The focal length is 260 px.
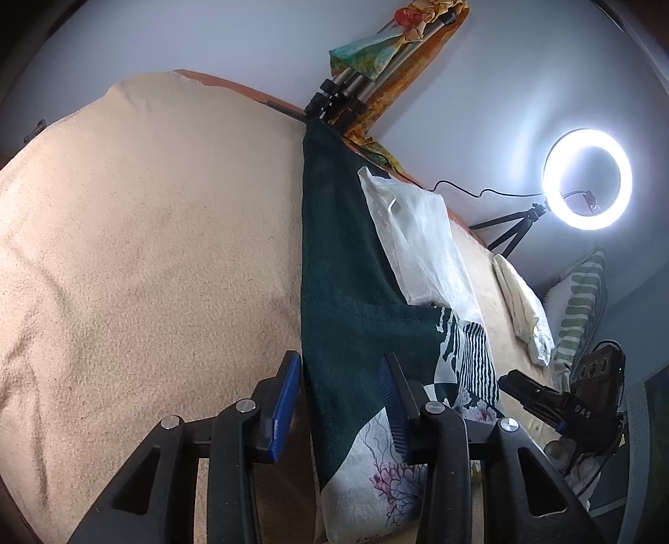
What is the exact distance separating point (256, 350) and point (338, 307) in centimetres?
6.4

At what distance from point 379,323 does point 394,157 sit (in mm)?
378

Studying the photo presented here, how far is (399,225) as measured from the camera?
0.27 m

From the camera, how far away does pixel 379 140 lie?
408 millimetres

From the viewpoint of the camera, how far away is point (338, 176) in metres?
0.25

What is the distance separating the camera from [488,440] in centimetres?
6.1

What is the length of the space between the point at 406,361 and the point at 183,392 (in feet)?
0.49

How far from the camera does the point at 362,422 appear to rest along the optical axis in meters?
0.14

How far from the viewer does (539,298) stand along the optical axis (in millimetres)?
782

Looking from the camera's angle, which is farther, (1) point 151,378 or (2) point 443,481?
(1) point 151,378

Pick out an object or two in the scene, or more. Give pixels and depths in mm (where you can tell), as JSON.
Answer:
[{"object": "lit ring light", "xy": [588, 179]}, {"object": "patterned garment", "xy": [356, 272], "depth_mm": 199}, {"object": "cream cloth", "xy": [527, 309], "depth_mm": 375}, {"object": "striped cushion", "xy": [581, 309]}, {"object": "beige blanket", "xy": [146, 250], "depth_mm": 110}, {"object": "folded tripod", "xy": [346, 92], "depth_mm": 294}]

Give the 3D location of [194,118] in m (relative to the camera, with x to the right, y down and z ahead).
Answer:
(-0.139, -0.165, 0.178)

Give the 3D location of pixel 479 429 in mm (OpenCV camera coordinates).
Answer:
(48, 48, 67)

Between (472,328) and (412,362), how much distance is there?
0.12m

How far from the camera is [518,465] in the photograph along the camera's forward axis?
44 mm

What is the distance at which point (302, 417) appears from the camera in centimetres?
12.2

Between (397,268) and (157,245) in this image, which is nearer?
(157,245)

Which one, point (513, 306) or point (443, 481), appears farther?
point (513, 306)
